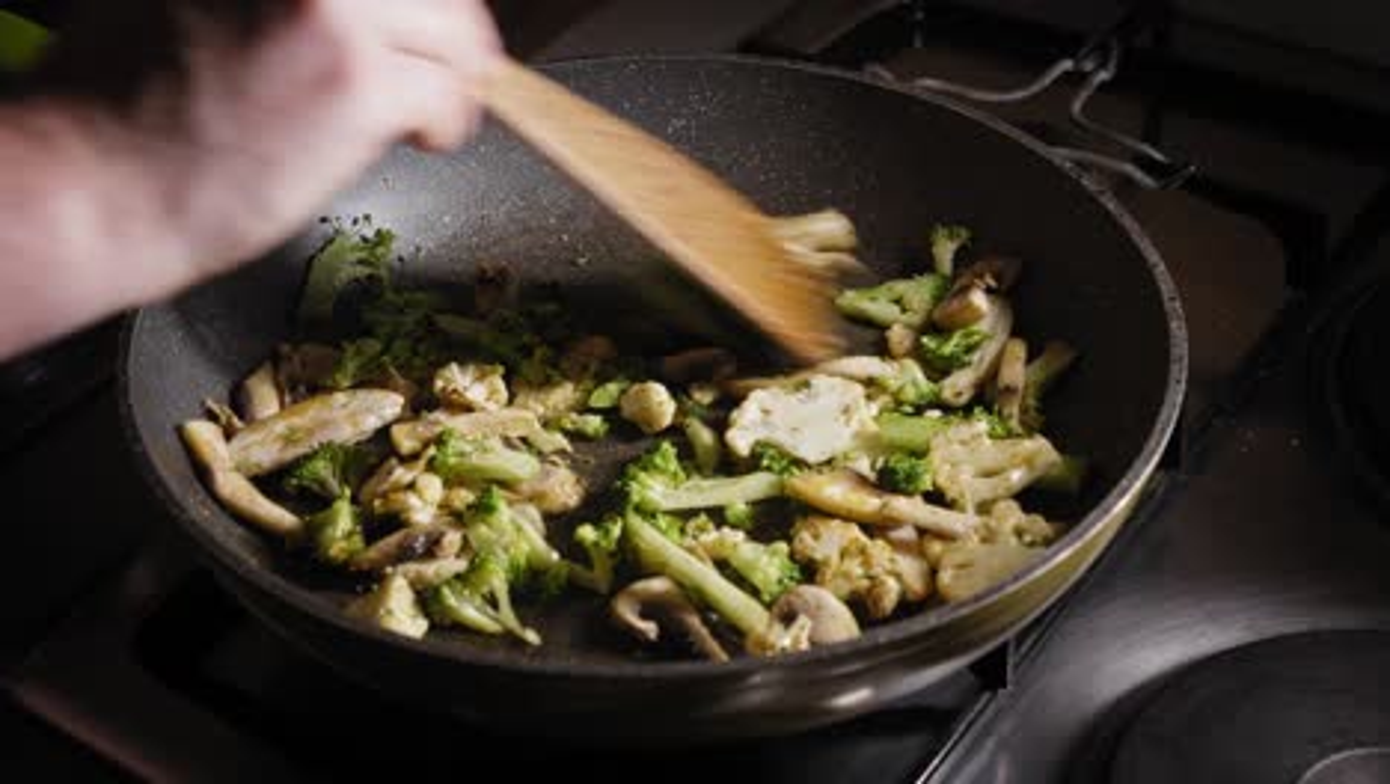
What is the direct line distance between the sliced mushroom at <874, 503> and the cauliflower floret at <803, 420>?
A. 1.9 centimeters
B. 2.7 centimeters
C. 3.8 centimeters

C. 3.8 centimeters

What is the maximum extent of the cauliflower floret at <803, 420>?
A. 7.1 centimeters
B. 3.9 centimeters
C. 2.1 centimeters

B. 3.9 centimeters

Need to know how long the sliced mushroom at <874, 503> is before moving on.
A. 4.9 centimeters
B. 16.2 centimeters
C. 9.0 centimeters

A. 4.9 centimeters

